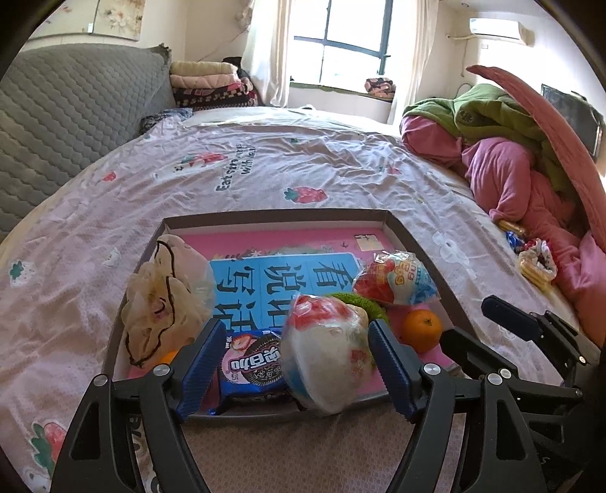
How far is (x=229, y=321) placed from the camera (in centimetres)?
19.3

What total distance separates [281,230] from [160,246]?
15.6 centimetres

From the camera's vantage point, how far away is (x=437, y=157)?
0.69 meters

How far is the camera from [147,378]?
0.204 ft

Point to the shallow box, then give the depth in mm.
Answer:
(413, 243), 255 mm

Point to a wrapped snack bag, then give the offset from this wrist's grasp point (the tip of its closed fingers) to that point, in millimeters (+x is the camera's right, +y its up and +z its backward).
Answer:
[326,353], offset (13, -10, 25)

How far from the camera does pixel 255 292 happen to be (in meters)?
0.22

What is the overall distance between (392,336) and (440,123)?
0.93 meters

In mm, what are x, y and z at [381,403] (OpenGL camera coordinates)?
(62, -108, -145)

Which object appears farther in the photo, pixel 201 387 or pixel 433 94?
pixel 433 94

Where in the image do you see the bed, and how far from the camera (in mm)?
(303,167), 472 mm

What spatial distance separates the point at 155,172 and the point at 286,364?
0.48 meters

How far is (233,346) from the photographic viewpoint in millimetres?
151

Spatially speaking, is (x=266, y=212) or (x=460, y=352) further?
(x=266, y=212)

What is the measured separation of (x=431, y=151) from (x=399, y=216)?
22.27 inches

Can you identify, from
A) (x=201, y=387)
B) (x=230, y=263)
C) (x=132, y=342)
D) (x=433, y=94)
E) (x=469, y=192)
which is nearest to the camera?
(x=201, y=387)

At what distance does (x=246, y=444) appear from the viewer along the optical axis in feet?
0.39

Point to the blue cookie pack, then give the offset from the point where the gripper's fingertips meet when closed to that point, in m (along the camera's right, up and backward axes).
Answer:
[252, 366], offset (-0.030, -0.034, -0.007)

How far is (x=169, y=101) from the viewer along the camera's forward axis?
3.813 feet

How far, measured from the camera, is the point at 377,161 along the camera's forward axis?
0.55m

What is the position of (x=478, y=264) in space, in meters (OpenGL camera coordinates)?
(0.281, -0.007, -0.289)
